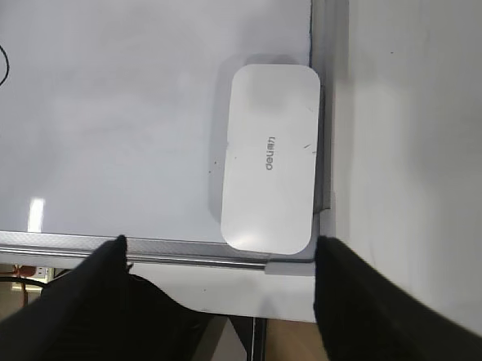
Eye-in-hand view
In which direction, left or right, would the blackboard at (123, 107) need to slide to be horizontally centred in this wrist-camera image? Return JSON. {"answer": "right"}
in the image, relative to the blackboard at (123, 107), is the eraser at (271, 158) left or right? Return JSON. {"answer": "right"}
